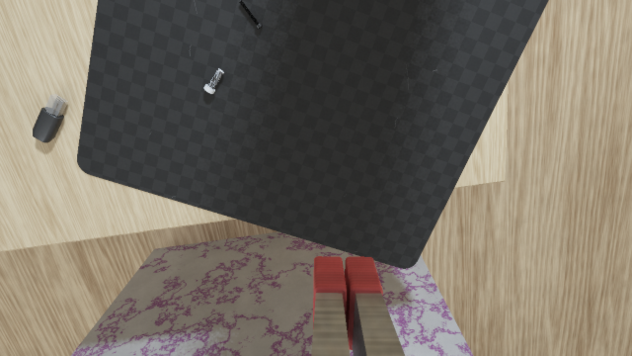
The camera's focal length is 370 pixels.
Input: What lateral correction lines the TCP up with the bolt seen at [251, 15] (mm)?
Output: 59mm to the left, more or less.
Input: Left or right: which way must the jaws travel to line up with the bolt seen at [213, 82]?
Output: The bolt seen at [213, 82]? left.
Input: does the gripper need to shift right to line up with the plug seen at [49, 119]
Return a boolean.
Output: False
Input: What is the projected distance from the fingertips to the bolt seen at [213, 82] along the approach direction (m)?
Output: I'd say 0.227m.
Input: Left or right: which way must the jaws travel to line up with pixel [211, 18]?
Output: My answer: left.
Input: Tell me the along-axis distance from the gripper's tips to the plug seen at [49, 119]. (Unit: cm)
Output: 22.4cm in the pointing direction.
